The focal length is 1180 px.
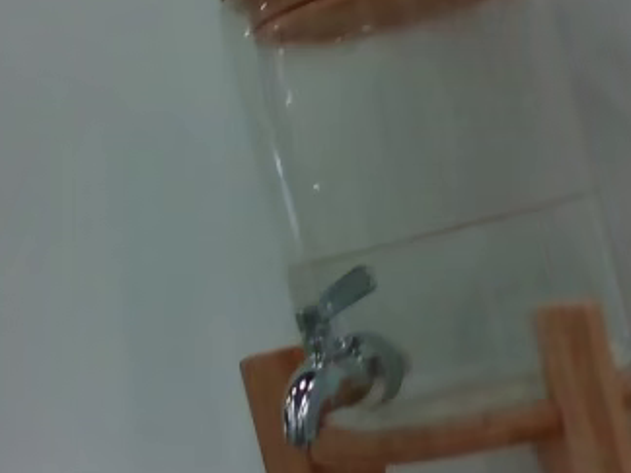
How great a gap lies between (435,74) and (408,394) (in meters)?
0.136

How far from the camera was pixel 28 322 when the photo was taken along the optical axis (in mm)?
909

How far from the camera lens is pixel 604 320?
45.9 centimetres

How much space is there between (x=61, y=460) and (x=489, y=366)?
1.675 feet

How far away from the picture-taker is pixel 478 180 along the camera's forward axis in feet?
1.622

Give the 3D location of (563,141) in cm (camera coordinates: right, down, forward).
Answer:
(10.8, -4.2, 51.7)

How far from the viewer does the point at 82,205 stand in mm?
851

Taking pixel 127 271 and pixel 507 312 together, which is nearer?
pixel 507 312

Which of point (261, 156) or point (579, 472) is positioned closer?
point (579, 472)

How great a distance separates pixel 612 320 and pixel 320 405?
0.136m

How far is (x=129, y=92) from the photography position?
804 millimetres

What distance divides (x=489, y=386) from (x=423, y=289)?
49 millimetres

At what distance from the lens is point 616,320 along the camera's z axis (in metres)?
0.515

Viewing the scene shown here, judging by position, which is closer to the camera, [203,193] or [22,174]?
[203,193]

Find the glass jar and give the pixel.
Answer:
(425, 166)

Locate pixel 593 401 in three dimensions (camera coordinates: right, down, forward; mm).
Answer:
(107, 64, 458)

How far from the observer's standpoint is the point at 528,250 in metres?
0.499

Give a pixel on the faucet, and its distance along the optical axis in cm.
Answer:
(337, 363), 48.8 cm

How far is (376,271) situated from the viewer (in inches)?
19.65
